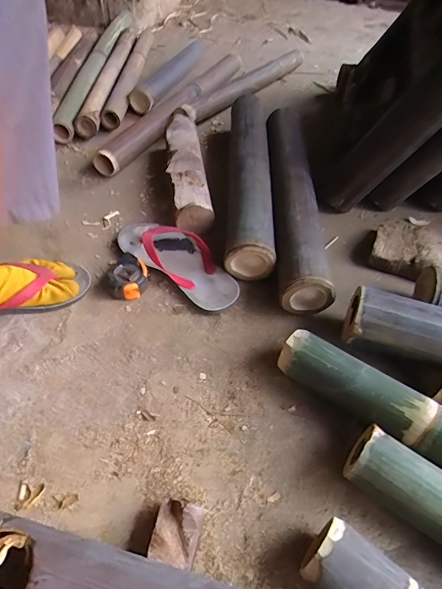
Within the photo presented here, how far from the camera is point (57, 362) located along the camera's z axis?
0.496 m

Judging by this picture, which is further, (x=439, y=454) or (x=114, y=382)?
(x=114, y=382)

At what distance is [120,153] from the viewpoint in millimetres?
768

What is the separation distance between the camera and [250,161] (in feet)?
2.188

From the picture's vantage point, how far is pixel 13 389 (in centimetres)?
46.8

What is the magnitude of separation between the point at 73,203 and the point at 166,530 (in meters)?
0.578

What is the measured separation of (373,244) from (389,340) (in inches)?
7.75

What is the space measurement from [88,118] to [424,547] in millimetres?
932

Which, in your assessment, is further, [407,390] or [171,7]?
[171,7]

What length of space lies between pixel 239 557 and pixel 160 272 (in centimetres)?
38.8

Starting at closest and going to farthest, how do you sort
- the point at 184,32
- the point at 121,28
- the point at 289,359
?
1. the point at 289,359
2. the point at 121,28
3. the point at 184,32

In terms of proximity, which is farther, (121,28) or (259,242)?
(121,28)

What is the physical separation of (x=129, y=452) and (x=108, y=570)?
0.151 m

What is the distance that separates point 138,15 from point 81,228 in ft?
4.122

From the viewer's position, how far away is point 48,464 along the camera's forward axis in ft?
1.354

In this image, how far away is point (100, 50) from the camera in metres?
1.109

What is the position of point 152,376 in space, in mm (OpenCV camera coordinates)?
(-90, 107, 486)

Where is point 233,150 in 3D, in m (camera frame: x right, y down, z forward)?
(0.026, -0.295, 0.762)

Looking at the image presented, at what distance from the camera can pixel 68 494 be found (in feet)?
1.294

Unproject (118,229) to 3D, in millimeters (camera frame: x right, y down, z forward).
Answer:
(-184, -117, 666)

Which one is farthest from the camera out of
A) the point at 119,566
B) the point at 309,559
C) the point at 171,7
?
the point at 171,7

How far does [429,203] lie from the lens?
62.6 cm

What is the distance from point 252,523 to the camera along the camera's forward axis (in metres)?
0.382
